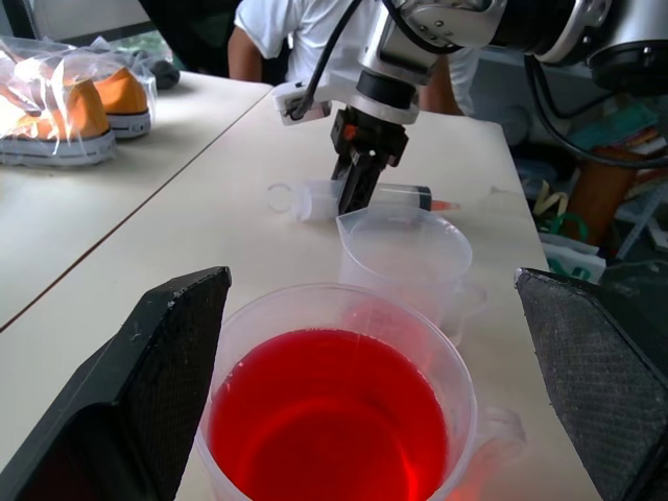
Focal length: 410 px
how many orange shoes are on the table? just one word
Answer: two
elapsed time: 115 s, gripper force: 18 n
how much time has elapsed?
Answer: 115 s have elapsed.
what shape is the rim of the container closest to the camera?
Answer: its rim is round.
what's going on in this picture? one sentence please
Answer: a gripper's view of a pale table shows a plastic cup of red liquid up close, an empty cup behind it, and another robot arm reaching down to a syringe while a person in a white shirt sits in the background.
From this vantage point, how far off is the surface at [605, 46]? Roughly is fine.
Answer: 0.27 meters
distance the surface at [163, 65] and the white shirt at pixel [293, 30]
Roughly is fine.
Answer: 0.45 meters
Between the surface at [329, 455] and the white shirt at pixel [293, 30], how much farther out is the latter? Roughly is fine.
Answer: 0.76 meters
